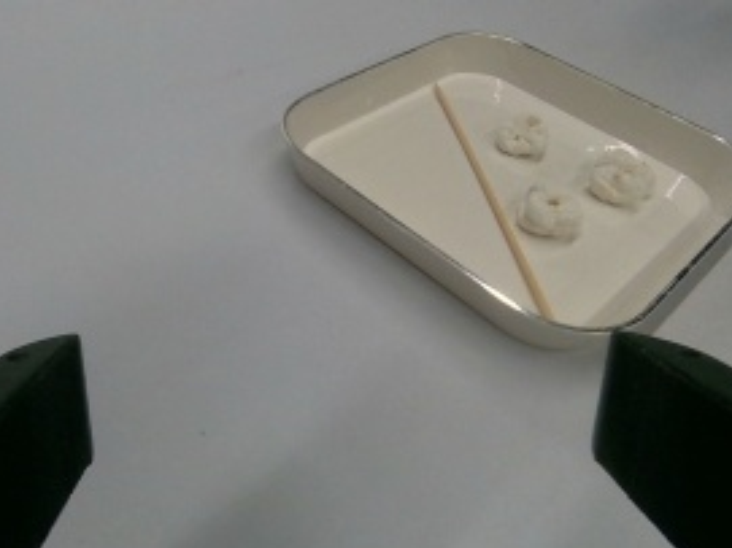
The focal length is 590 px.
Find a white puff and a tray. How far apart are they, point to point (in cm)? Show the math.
White puff: at (549, 220), depth ≈ 21.2 cm
Tray: at (374, 144), depth ≈ 25.1 cm
Gap across the image ≈ 7.0 cm
Depth gap = 25.1 − 21.2 = 3.9 cm
Total distance = √(gap across the image² + depth gap²) = √(7.0² + 3.9²) = 8.0 cm
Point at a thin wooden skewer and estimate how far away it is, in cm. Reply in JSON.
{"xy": [441, 98], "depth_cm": 27.7}
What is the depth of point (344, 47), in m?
0.309
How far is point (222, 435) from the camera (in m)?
0.163
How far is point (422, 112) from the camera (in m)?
0.269
